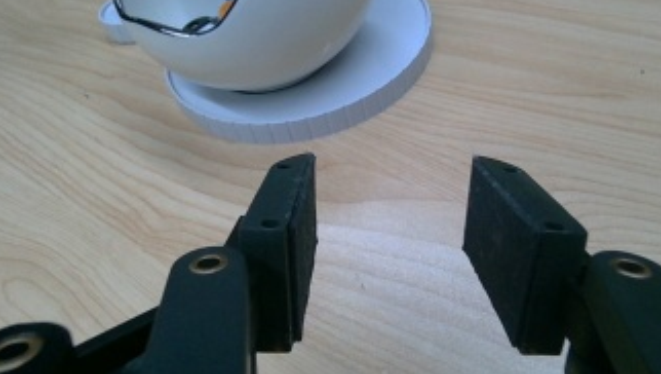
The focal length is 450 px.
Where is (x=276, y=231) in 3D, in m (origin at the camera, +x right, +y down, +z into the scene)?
(-0.009, 0.007, 0.077)

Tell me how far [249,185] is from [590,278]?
178 millimetres

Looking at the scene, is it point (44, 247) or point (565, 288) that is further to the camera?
point (44, 247)

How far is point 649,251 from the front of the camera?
16.6cm

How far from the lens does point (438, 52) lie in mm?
262

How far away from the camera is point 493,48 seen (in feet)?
0.839

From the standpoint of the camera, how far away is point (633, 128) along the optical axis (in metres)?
0.202

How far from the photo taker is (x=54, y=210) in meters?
0.242

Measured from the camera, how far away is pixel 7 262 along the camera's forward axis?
8.91 inches

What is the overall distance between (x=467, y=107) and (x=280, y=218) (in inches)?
6.94

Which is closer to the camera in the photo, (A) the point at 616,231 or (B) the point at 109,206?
(A) the point at 616,231

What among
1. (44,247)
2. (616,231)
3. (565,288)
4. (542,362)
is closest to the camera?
(565,288)

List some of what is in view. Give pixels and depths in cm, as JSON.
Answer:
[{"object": "bowl", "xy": [261, 9], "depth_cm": 18.0}]

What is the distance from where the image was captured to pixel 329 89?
0.781ft

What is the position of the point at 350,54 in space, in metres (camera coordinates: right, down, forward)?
(0.011, -0.076, 0.253)

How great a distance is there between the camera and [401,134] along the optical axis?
22.7cm

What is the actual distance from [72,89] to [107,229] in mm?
138

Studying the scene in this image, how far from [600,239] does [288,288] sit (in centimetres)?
14.9
